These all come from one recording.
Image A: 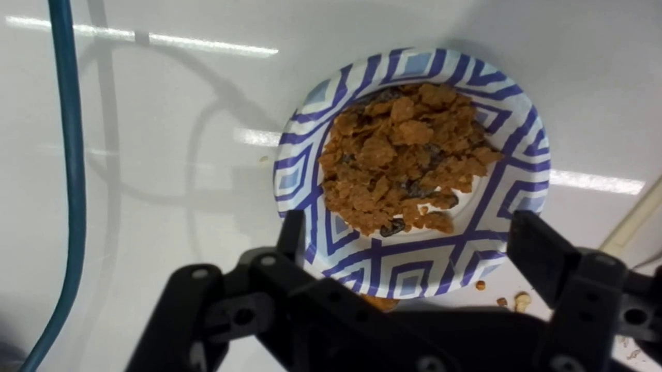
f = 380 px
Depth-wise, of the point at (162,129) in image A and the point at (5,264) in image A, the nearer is the point at (162,129) in image A.
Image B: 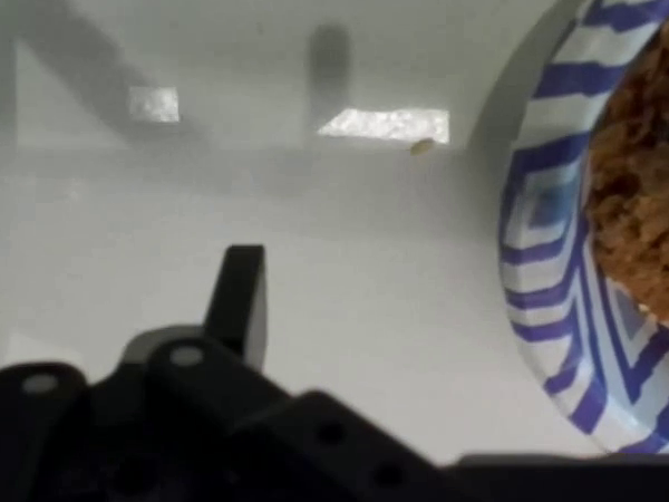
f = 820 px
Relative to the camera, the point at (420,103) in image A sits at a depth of 203 mm.
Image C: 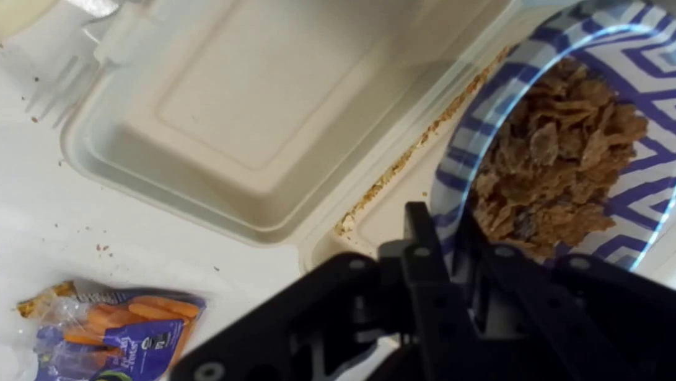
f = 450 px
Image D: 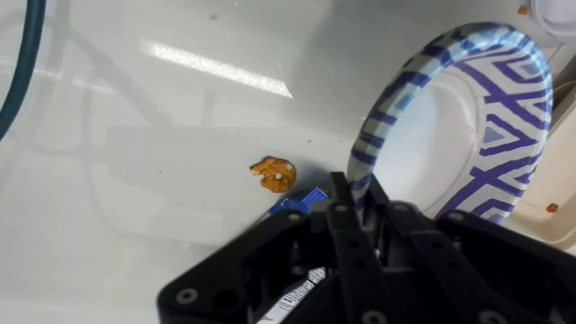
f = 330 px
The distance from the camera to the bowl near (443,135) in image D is 213 mm.
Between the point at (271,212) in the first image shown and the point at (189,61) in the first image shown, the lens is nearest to the point at (189,61) in the first image shown.
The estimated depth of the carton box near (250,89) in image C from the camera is 269 mm.
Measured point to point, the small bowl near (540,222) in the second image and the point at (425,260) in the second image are 48 mm apart.
